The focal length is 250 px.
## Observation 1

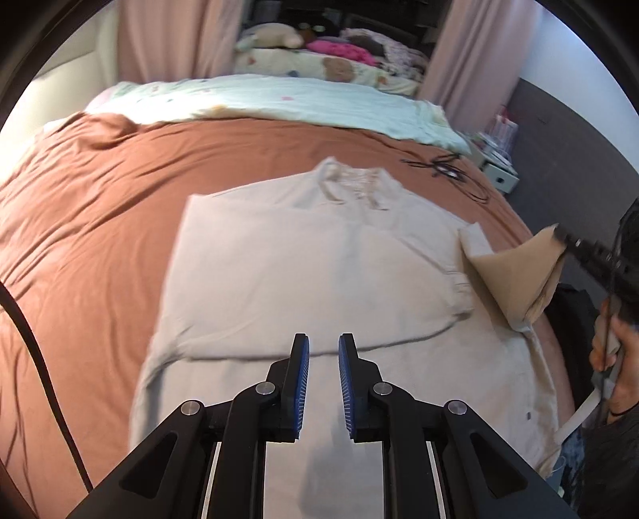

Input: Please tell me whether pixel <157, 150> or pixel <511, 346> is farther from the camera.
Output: pixel <157, 150>
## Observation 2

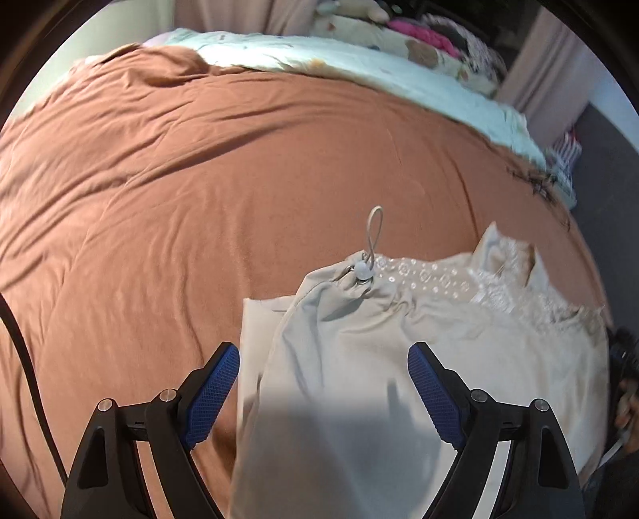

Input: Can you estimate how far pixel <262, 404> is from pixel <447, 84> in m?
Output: 1.156
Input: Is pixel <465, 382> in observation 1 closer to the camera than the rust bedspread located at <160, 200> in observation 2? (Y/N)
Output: N
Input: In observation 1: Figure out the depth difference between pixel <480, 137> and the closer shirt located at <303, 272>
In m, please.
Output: 0.770
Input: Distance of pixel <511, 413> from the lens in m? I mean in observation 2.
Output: 0.055
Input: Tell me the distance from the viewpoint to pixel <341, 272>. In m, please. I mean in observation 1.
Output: 0.348
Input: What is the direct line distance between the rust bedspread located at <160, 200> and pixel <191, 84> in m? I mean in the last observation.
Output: 0.403
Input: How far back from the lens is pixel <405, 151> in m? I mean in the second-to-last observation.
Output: 0.678
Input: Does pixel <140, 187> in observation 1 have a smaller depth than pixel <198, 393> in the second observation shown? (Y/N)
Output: N
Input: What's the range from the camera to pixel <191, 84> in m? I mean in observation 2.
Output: 0.371
